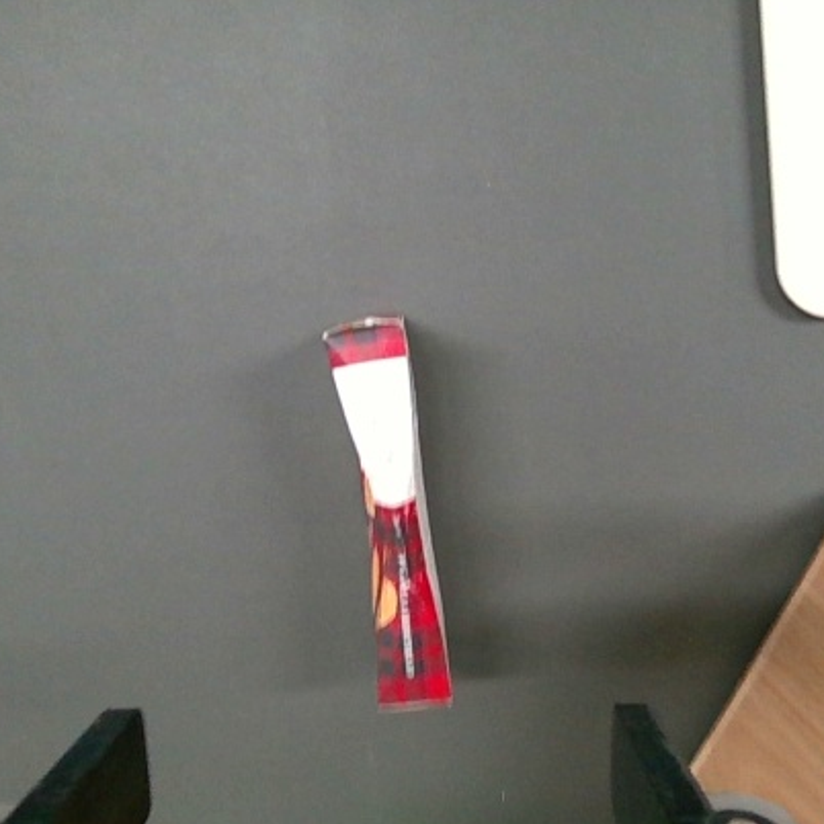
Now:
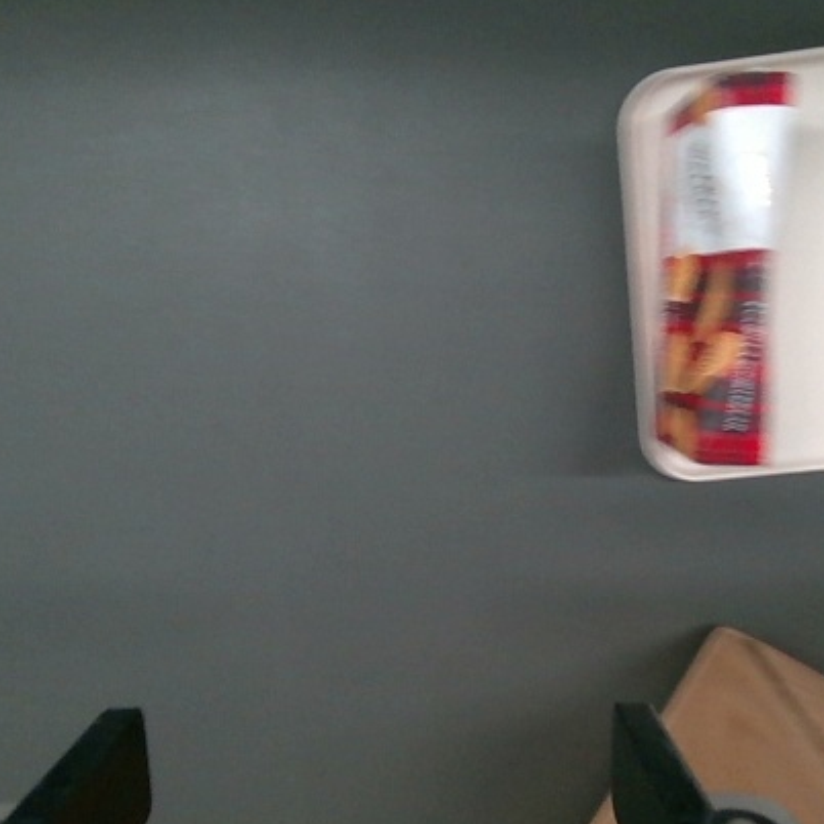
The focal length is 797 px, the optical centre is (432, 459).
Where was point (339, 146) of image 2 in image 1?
out of view
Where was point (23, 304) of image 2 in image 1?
[45, 141]
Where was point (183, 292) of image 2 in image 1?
[244, 119]
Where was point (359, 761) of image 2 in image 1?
[458, 671]
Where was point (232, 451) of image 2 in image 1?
[306, 311]
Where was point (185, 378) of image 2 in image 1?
[247, 224]
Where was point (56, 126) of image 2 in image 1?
out of view
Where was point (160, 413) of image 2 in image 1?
[218, 268]
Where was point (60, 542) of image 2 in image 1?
[96, 433]
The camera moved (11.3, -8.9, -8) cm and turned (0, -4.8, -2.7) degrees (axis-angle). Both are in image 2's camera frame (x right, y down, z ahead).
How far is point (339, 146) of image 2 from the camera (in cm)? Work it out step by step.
Same point in image 1: out of view, so can't triangulate
Depth: about 53.1 cm
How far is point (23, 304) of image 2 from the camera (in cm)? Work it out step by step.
Same point in image 1: (45, 141)
Lens distortion: small
With the camera's turn undone = (45, 141) rotated by (0, 4.8, 2.7) degrees = (139, 136)
Disparity in y = 136 - 304 = -168 px
Pixels from centre = 136 - 459 = -323 px
Depth = (focal length * move down - pixels from centre * move ahead) / disparity = (797 * (-8.9) - (-323) * (-8)) / (-168) = (-7093.3 - 2584) / (-168) = -9677.3 / (-168) = 57.6 cm
